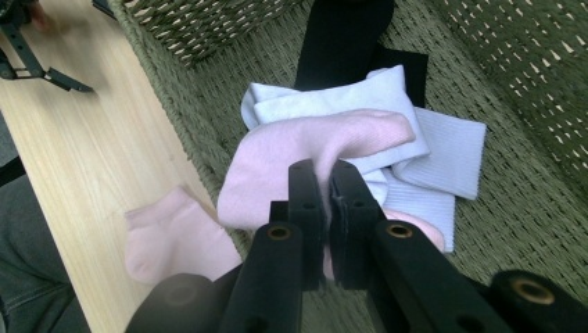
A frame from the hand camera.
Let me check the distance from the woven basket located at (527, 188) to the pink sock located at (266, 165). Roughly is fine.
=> Approximately 25 centimetres.
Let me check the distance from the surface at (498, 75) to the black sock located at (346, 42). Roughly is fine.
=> Approximately 14 centimetres.
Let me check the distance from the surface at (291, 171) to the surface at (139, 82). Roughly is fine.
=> Approximately 29 centimetres.
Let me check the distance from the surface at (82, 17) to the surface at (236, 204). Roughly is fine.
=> Approximately 36 centimetres.
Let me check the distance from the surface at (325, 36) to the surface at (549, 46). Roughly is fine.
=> Approximately 18 centimetres.
